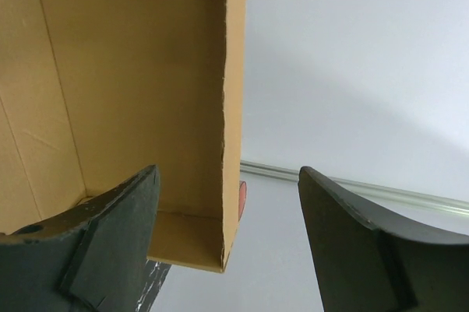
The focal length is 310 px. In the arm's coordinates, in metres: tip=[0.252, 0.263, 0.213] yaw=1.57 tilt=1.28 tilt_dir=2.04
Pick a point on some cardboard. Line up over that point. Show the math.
Cardboard: at (111, 47)
Spot straight below the gripper: left of the image
Gap right in the image ≈ 0.104 m
Gap up in the image ≈ 0.036 m
Image right, in the arm's axes = (cos(yaw), sin(yaw)) = (cos(1.57), sin(1.57)) = (0.001, 1.000)
Image up, in the arm's axes = (-sin(yaw), cos(yaw)) = (-1.000, 0.001)
Move = gap right × image right + gap up × image up = 0.104 × (0.001, 1.000) + 0.036 × (-1.000, 0.001) = (-0.036, 0.104) m
Goal = tip + move = (0.252, 0.263) + (-0.036, 0.104) = (0.216, 0.367) m
Length of the move = √((-0.036)² + 0.104²) = 0.110 m
Lined up before moving (within 0.02 m)? 0.110 ≥ 0.02, so no
